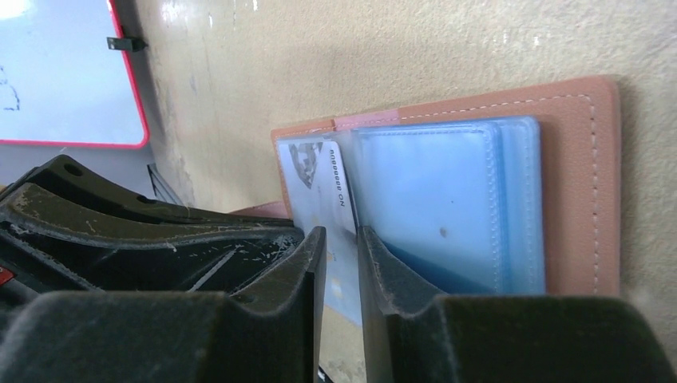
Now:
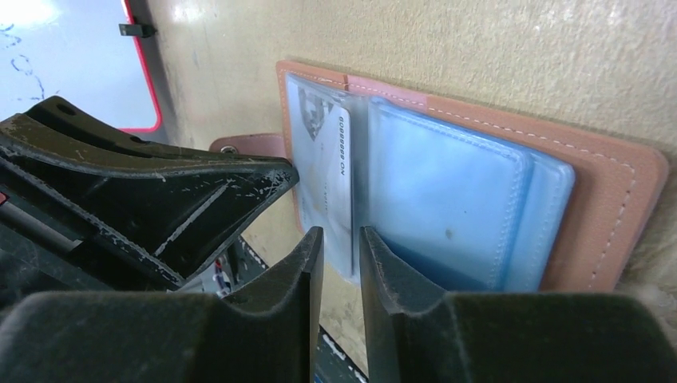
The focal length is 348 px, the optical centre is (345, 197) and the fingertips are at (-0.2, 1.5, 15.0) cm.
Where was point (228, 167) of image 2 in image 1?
[238, 233]
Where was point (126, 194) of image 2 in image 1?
[132, 262]
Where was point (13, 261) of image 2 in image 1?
out of view
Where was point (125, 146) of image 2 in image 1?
[133, 208]
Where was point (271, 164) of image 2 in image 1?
[280, 230]
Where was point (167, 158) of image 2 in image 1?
[176, 223]
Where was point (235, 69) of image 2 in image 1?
[242, 106]
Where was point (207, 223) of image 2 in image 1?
[214, 286]
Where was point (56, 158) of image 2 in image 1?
[67, 233]
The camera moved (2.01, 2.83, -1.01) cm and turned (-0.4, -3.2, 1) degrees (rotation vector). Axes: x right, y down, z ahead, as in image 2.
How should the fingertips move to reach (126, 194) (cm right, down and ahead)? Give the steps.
In image 1: (132, 262)
Lens distortion: small
Corrected for the turn = (132, 262) rotated by (0.4, 3.2, -1) degrees = (159, 261)
Parallax in y = 261 - 194 = 67 px
Pixels from centre = 261 - 197 = 64 px
Depth = (focal length * move down - pixels from centre * move ahead) / parallax = (348 * 2.83 - 64 * (-1.01)) / 67 = (984.84 - (-64.64)) / 67 = 1049.48 / 67 = 15.7 cm
Right of the camera = (x - centre x) * depth / focal length = (126 - 345) * 15.7 / 348 = -9.9 cm
Down from the camera = (y - centre y) * depth / focal length = (194 - 197) * 15.7 / 348 = -0.1 cm
From the fingertips = (right, down, depth) - fingertips = (-9.9, -0.1, 15.7) - (-0.2, 1.5, 15.0) = (-9.7, -1.6, 0.7) cm
Would closing now pinch that exact spot? no
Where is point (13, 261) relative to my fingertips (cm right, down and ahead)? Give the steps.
In image 1: out of view, so can't triangulate
Depth: about 14.6 cm
Right of the camera: about -14.1 cm
Down from the camera: about 2.7 cm
From the fingertips = (right, down, depth) - fingertips = (-14.1, 2.7, 14.6) - (-0.2, 1.5, 15.0) = (-13.9, 1.2, -0.4) cm
Would closing now pinch that exact spot? no
